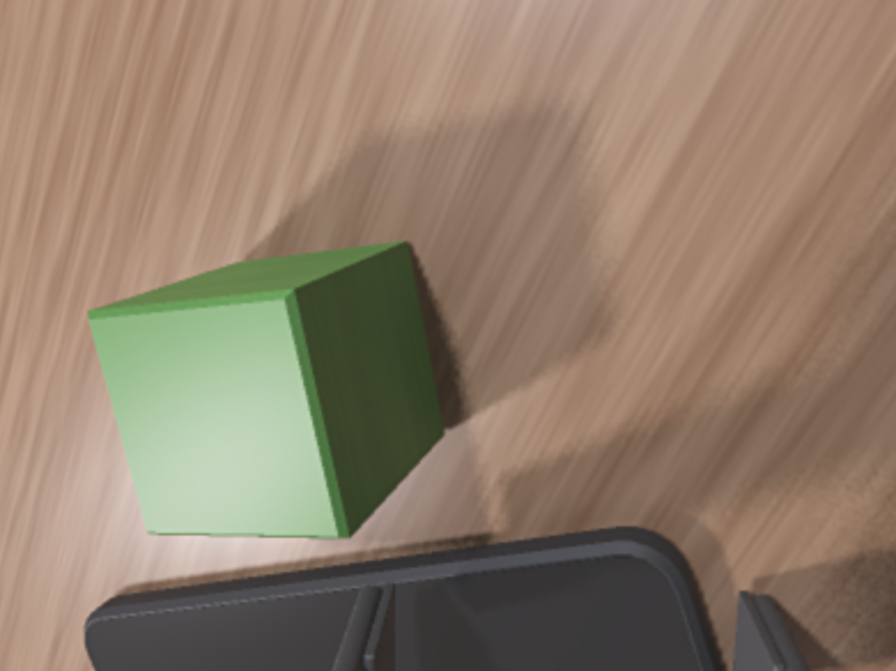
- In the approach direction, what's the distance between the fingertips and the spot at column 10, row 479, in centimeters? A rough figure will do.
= 5
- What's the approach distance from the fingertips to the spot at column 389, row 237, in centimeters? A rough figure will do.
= 2
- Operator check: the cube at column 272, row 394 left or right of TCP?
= left
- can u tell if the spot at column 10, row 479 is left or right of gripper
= left
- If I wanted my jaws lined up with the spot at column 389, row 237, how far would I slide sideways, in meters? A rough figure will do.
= left 0.03
